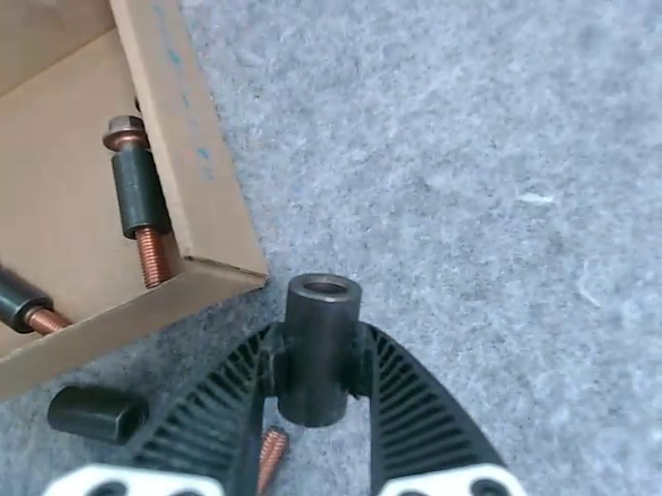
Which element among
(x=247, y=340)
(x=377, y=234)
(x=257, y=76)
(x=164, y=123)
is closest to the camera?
(x=247, y=340)

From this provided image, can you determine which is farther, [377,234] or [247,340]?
[377,234]

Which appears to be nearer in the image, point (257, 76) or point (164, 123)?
point (164, 123)

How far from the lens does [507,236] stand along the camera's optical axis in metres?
0.163

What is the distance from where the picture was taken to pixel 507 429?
0.503ft

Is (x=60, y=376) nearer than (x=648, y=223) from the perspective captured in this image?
No

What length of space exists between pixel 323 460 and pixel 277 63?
159mm

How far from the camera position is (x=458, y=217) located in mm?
168

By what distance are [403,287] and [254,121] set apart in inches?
3.74

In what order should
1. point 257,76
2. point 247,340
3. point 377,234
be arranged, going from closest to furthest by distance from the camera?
point 247,340
point 377,234
point 257,76

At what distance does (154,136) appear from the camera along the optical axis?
14.5 cm

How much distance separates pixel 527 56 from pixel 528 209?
0.189 ft

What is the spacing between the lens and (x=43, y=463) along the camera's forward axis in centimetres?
20.0

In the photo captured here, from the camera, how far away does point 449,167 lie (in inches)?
6.78

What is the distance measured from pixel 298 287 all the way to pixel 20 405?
0.173 m

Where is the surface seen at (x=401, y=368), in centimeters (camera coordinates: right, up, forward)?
(1.3, -2.8, 10.7)

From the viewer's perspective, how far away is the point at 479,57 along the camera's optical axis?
17.6cm

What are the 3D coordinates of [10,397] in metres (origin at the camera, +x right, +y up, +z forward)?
(-0.149, -0.067, 0.209)

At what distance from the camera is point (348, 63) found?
191 mm

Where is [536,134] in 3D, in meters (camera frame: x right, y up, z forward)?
(0.068, 0.040, 0.166)

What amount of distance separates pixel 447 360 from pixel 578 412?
0.141ft

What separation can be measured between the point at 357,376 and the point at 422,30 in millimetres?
139

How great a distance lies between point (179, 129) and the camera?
15.9 centimetres
